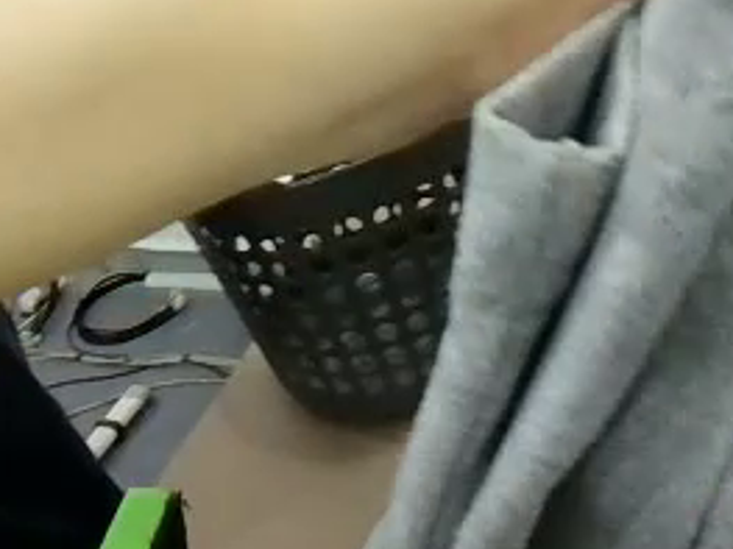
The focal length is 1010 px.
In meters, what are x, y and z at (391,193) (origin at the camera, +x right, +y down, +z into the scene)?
(0.014, -0.043, 0.535)

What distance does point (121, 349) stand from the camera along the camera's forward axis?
7.660ft

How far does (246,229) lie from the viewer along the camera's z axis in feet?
1.760

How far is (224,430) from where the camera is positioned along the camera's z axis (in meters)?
0.692

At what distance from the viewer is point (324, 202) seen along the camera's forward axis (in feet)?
1.718

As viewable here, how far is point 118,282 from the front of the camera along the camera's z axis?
101.06 inches

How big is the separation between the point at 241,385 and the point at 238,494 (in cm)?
10.7

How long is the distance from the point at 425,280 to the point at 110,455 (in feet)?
5.304

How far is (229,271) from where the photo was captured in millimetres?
571

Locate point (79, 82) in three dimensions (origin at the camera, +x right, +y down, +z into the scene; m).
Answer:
(-0.050, -0.033, 0.168)

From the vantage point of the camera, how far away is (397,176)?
532 millimetres

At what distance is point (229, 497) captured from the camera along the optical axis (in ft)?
2.103
